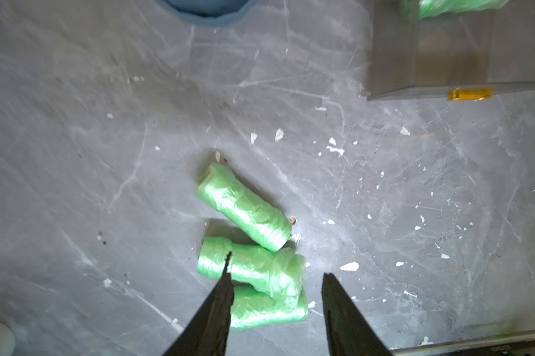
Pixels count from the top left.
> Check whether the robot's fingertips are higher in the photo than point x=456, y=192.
No.
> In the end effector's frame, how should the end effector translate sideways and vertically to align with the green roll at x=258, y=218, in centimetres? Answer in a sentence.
It's 1.7 centimetres left and 4.3 centimetres down.
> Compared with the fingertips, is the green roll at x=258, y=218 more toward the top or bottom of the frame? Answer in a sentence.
The green roll at x=258, y=218 is nearer the top of the frame than the fingertips.
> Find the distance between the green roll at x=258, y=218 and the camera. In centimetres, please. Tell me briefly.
20.2 centimetres from the camera.
